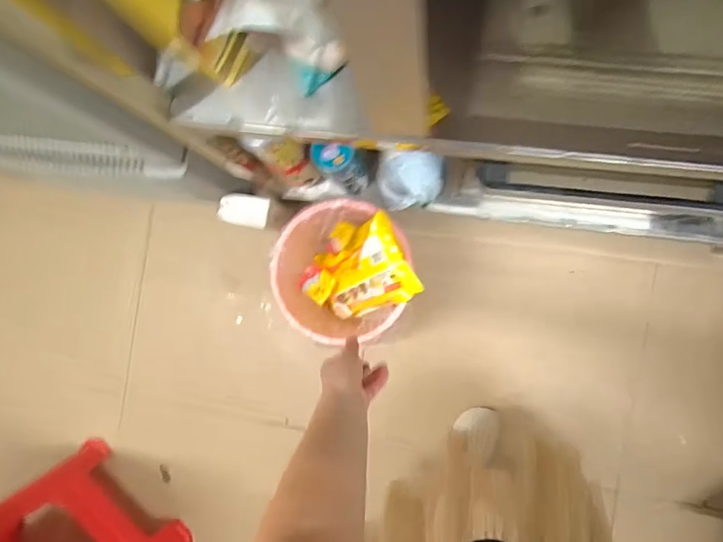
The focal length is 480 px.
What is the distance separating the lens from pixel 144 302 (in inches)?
51.12

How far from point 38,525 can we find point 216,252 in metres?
0.874

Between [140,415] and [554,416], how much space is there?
3.511ft

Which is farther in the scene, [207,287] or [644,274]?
[207,287]

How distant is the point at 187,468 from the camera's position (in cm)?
128.8

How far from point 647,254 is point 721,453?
45.9 centimetres

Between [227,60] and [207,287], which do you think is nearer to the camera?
[227,60]

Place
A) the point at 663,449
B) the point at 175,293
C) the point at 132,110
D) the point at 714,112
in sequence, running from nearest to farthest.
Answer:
1. the point at 714,112
2. the point at 132,110
3. the point at 663,449
4. the point at 175,293

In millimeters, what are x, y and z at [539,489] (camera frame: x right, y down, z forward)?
(278, 341, 755)

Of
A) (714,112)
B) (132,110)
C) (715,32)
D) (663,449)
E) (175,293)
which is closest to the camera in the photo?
(714,112)

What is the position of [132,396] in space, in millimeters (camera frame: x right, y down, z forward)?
(-605, 333, 1282)

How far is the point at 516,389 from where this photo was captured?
1.286 m

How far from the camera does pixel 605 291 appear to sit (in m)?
1.199

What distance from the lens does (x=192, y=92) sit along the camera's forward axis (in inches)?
24.99

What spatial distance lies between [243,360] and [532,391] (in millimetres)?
760

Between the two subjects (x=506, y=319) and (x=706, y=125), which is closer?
(x=706, y=125)

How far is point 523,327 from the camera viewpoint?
4.336 feet

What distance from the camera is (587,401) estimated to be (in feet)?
3.862

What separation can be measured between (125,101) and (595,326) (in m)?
1.129

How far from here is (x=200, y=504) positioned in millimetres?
1275

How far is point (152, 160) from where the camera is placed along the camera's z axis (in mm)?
912

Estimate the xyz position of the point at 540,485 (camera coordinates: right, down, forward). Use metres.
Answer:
(0.282, 0.338, 0.764)

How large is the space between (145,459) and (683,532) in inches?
50.87
